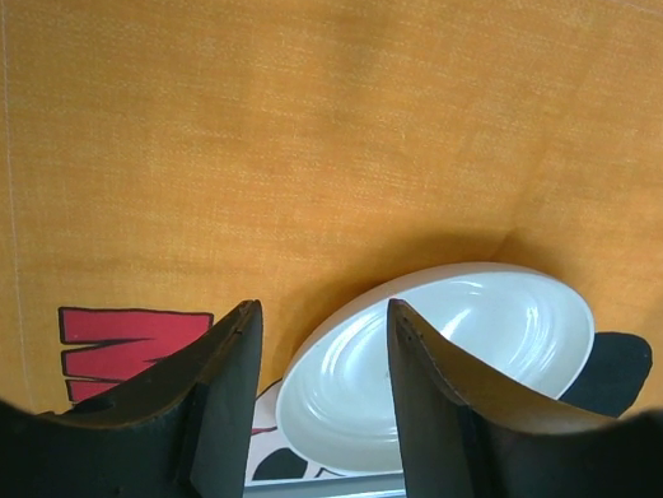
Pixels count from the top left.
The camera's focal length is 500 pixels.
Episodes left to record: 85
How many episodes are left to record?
85 episodes

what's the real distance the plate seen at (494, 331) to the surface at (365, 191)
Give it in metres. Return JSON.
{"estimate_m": 0.144}

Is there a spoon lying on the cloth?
No, there is no spoon on the cloth.

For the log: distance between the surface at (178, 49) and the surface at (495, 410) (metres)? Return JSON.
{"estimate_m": 0.161}

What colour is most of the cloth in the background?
Yellowish orange

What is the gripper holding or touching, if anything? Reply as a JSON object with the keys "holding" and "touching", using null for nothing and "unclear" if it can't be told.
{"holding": null, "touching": "unclear"}

